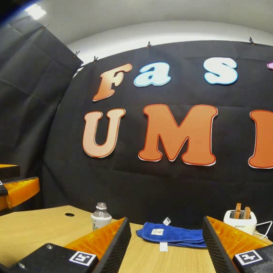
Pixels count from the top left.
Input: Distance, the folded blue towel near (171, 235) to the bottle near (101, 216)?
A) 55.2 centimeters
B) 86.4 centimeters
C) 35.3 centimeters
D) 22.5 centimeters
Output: C
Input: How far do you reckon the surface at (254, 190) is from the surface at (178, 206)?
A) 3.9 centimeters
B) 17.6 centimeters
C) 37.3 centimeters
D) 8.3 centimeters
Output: C
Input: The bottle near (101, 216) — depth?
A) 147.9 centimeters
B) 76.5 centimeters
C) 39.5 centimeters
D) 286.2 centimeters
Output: C
